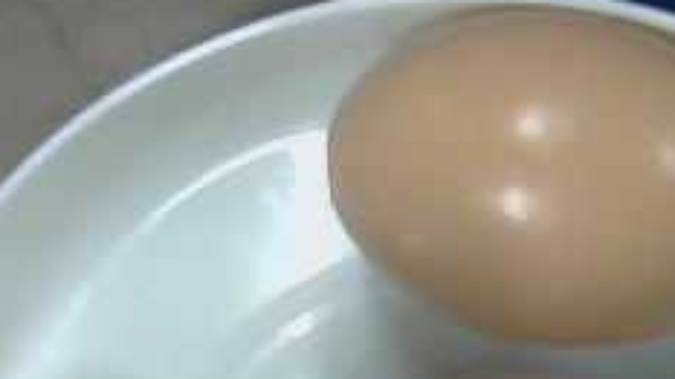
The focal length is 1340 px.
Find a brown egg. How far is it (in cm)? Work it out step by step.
Position in the image: (557, 175)
Edges: (556, 13), (556, 342)
Span in the image = 342 - 13 = 329 px
Actual span ≈ 4.2 cm
Distance from the camera = focal length · actual span / span in the image = 1340 · 4.2 / 329 = 17.1 cm
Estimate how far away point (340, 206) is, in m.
0.176
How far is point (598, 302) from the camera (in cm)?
17.1
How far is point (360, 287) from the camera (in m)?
0.199
